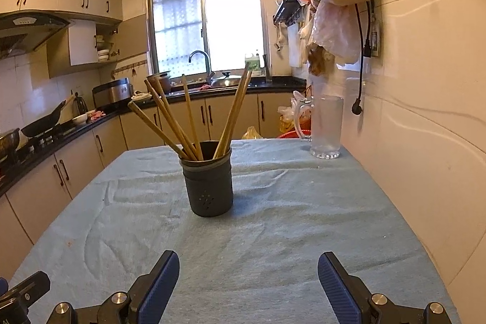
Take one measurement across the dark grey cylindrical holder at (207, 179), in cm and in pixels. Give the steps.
Actual size ≈ 12.4 cm
Opposite edges: (205, 141), (208, 216)
Apparent size = √((208 - 205)² + (216 - 141)²) = 75 px
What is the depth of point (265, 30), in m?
1.577
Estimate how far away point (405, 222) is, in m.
0.294
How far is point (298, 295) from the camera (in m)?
0.219
